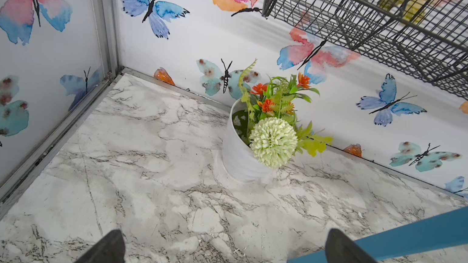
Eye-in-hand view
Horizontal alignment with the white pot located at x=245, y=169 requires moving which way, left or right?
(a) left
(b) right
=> b
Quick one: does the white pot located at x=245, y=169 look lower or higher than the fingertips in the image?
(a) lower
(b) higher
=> b
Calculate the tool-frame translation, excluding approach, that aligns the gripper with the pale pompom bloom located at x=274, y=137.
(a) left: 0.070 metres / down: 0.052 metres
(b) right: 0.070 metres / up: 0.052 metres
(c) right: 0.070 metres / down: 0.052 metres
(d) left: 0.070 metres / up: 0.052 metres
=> c
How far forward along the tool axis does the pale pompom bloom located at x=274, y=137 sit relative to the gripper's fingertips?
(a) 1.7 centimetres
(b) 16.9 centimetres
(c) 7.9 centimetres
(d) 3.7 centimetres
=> b
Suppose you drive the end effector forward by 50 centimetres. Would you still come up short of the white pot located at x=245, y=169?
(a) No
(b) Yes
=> a
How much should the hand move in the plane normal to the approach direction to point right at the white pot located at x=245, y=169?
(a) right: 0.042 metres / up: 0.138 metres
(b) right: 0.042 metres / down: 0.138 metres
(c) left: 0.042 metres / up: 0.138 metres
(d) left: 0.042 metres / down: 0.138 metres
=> b
